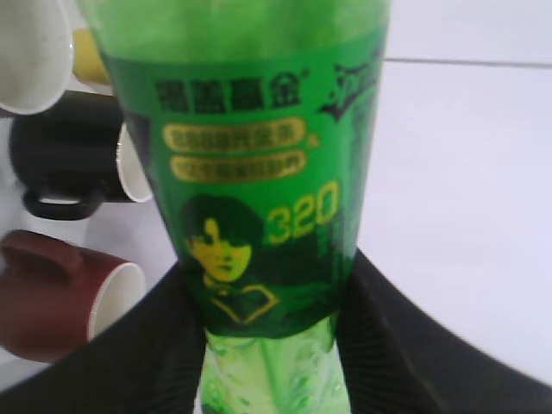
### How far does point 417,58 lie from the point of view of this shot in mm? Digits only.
523

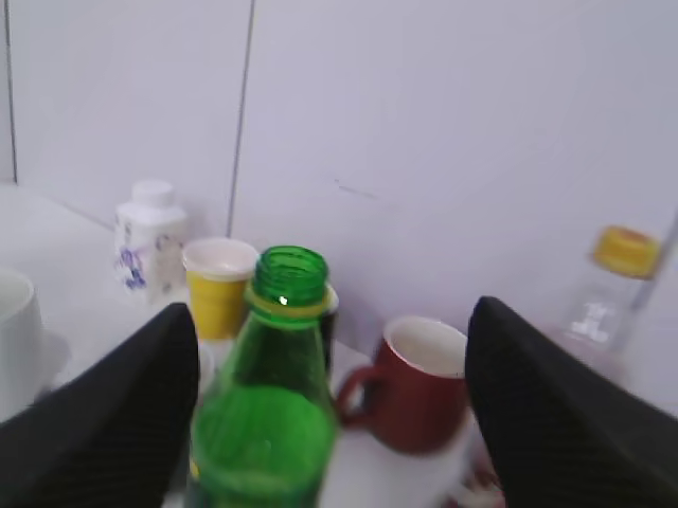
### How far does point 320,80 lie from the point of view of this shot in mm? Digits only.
513

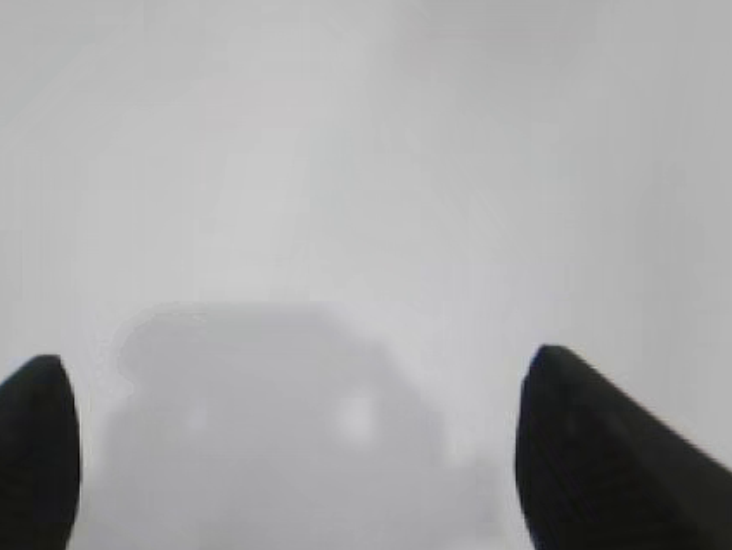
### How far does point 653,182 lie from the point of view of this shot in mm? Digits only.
408

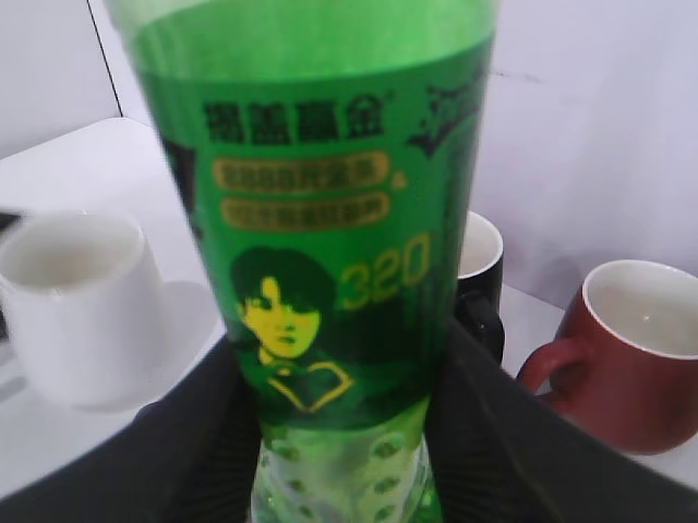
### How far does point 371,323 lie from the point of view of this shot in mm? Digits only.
82

